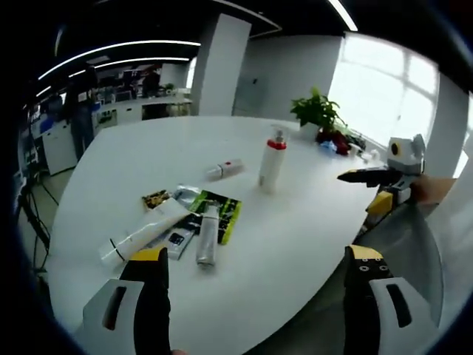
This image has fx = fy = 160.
**Question:** Which would a lidar pulse from the camera bounce back from sooner: the red-collared white pump bottle at pixel 275,151 or the potted plant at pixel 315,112?
**Answer:** The red-collared white pump bottle

**Question:** Someone says the potted plant is nearer to the camera than the red-collared white pump bottle at pixel 275,151. Are they right?
**Answer:** No

